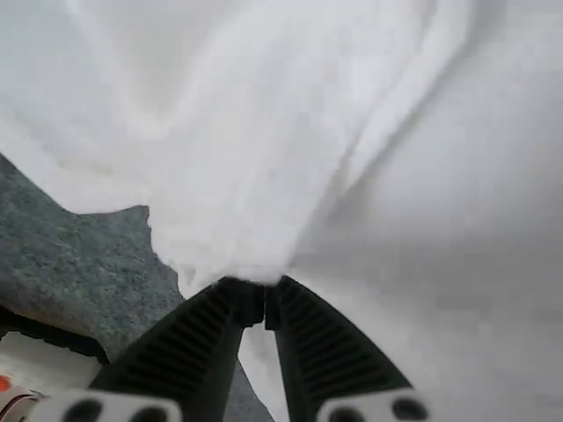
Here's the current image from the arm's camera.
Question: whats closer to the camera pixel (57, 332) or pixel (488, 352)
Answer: pixel (488, 352)

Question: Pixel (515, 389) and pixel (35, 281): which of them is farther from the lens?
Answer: pixel (35, 281)

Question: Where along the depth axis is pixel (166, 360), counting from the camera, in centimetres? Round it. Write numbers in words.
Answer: nine centimetres

